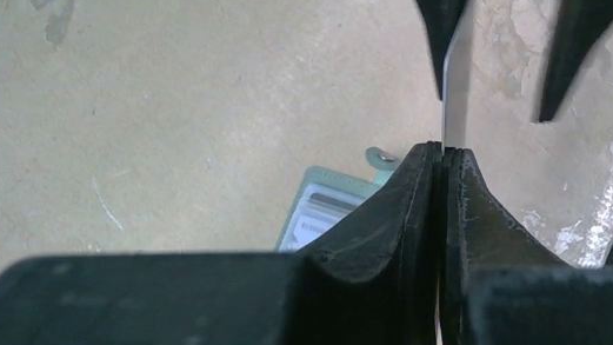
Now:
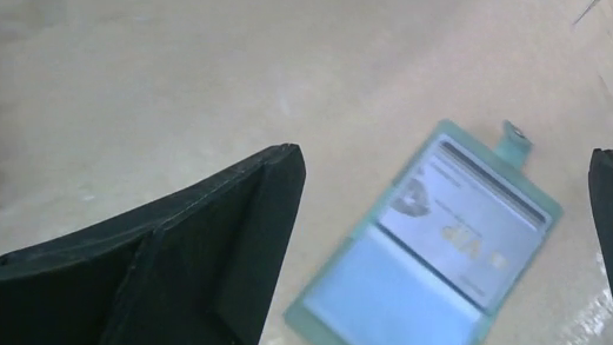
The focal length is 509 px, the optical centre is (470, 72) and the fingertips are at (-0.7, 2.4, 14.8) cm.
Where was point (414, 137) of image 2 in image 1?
[282, 199]
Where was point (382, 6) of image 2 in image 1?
[200, 62]
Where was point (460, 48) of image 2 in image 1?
[305, 81]
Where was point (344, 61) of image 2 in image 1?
[172, 142]
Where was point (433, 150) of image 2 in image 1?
[302, 207]
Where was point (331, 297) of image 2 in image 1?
out of view
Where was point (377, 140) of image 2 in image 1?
[239, 219]
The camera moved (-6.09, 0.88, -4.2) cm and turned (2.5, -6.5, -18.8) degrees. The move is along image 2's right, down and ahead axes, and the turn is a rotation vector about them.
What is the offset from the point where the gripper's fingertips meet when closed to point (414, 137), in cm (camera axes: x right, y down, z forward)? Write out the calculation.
Same point in image 1: (282, 199)
Lens distortion: small
Without the rotation = (282, 199) rotated by (-2.5, 6.5, 18.8) degrees = (310, 161)
Parallax in x = 310 - 414 = -104 px
Pixels from centre = 310 - 470 = -160 px
Depth = (focal length × move right - pixels from centre × move ahead) / parallax = (509 × (-6.09) - (-160) × (-4.2)) / (-104) = (-3099.81 - 672) / (-104) = -3771.81 / (-104) = 36.3 cm
Right of the camera = (x - centre x) × depth / focal length = (414 - 470) × 36.3 / 509 = -4.0 cm
Down from the camera = (y - centre y) × depth / focal length = (137 - 72) × 36.3 / 509 = 4.6 cm
Offset = (right, down, depth) - fingertips = (-4.0, 4.6, 36.3) - (-0.7, 2.4, 14.8) = (-3.3, 2.2, 21.5) cm
Would closing now pinch that exact spot? no
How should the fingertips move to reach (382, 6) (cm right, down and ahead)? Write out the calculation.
Same point in image 1: (200, 62)
Lens distortion: small
Without the rotation = (200, 62) rotated by (-2.5, 6.5, 18.8) degrees = (283, 11)
Parallax in x = 283 - 382 = -99 px
Pixels from centre = 283 - 470 = -187 px
Depth = (focal length × move right - pixels from centre × move ahead) / parallax = (509 × (-6.09) - (-187) × (-4.2)) / (-99) = (-3099.81 - 785.4) / (-99) = -3885.21 / (-99) = 39.2 cm
Right of the camera = (x - centre x) × depth / focal length = (382 - 470) × 39.2 / 509 = -6.8 cm
Down from the camera = (y - centre y) × depth / focal length = (6 - 72) × 39.2 / 509 = -5.1 cm
Offset = (right, down, depth) - fingertips = (-6.8, -5.1, 39.2) - (-0.7, 2.4, 14.8) = (-6.1, -7.5, 24.4) cm
Would closing now pinch that exact spot? no
